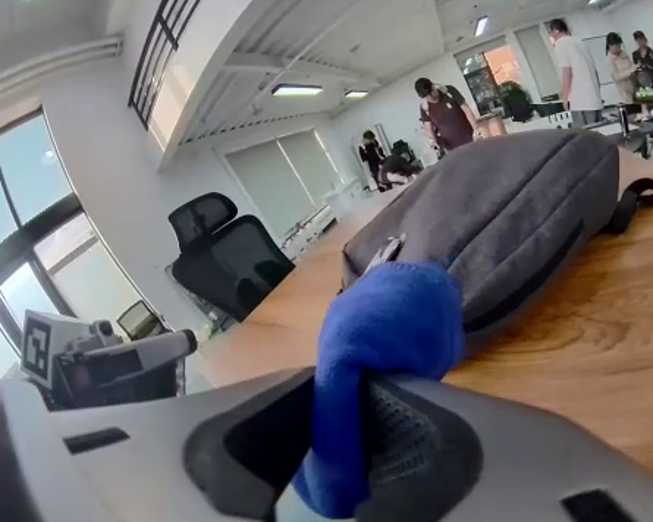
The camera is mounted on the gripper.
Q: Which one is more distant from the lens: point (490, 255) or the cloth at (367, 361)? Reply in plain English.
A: Point (490, 255), by depth.
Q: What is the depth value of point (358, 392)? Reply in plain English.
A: Roughly 9.2 centimeters from the viewpoint.
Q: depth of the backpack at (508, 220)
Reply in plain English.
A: Its depth is about 17.5 centimeters.
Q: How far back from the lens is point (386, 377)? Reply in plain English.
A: 8.9 centimeters from the camera.
